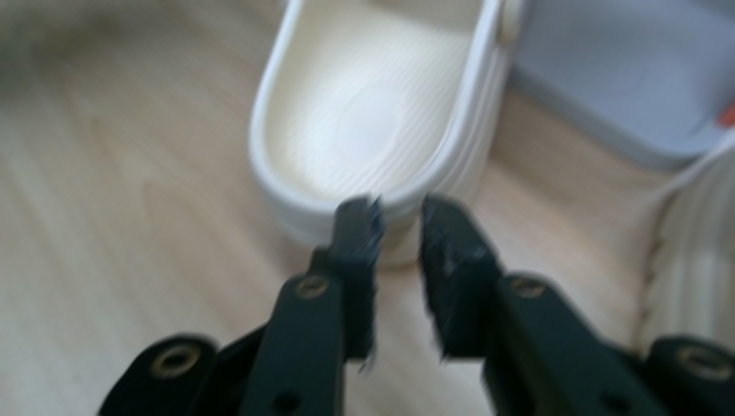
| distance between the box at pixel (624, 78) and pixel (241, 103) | 19.0 cm |
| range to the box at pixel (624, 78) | 17.6 cm |
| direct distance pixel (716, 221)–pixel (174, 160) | 24.3 cm |
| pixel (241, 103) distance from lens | 20.0 cm |
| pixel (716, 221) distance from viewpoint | 15.3 cm |
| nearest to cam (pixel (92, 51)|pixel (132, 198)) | Pixel (132, 198) |
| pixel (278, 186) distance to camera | 12.8 cm |
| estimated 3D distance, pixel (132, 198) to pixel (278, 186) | 9.7 cm |
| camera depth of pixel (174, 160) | 18.7 cm |
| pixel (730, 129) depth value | 15.8 cm |
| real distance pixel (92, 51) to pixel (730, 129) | 33.4 cm |
